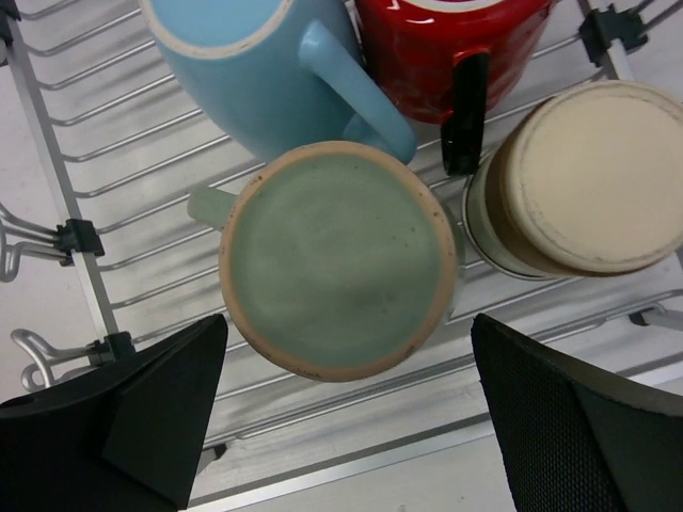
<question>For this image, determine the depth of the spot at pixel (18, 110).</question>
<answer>31.2 cm</answer>
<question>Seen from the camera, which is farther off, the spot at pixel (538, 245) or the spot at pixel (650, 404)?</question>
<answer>the spot at pixel (538, 245)</answer>
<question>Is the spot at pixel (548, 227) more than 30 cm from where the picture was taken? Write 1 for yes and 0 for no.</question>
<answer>0</answer>
